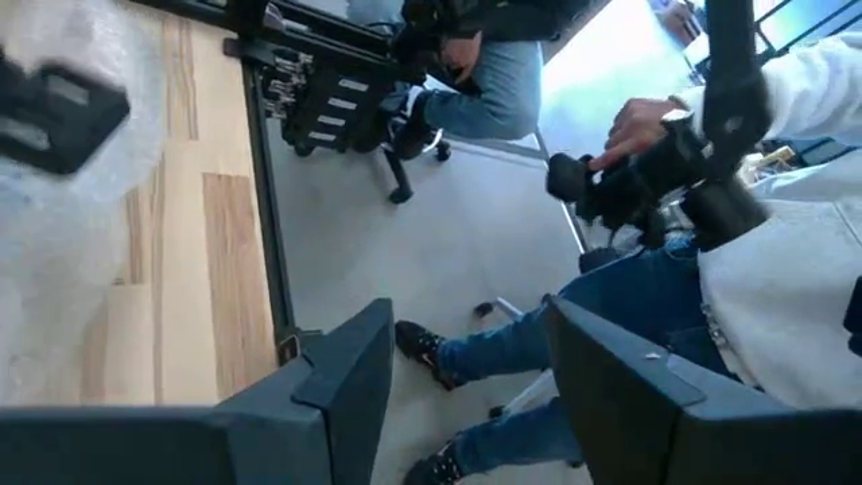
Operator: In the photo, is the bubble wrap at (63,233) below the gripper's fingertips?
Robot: no
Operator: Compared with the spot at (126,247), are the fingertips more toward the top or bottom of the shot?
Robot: bottom
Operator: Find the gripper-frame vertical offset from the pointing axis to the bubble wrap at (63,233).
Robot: 5.2 cm down
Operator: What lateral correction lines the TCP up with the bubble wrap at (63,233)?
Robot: 30.6 cm to the left
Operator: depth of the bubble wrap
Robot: 34.3 cm
